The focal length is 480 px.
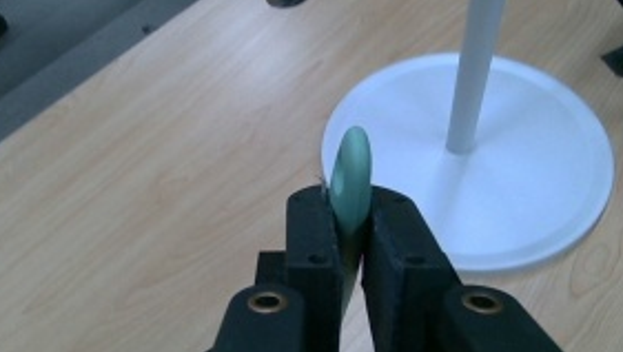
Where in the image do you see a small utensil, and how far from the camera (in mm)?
(351, 178), 94 mm

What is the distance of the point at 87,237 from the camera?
1.180 ft

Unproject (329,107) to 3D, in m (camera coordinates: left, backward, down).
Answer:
(-0.015, -0.421, -0.059)

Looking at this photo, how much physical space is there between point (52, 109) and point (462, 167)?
382 millimetres

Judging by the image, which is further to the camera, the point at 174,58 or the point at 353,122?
the point at 174,58

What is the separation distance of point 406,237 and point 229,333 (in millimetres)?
37

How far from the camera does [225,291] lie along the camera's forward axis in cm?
31.8

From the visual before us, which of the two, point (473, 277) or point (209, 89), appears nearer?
point (473, 277)

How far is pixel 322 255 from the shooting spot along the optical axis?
0.079m

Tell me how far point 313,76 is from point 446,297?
0.394 m

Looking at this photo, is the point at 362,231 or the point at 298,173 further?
the point at 298,173

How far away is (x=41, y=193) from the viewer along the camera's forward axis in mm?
394

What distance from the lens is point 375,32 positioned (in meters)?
0.480

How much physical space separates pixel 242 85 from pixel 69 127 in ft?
0.547

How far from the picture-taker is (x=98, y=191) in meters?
0.389

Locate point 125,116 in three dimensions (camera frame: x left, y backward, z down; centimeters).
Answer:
(17.4, -44.3, -5.6)

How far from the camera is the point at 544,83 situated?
0.398m

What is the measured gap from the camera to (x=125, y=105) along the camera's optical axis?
45.4cm
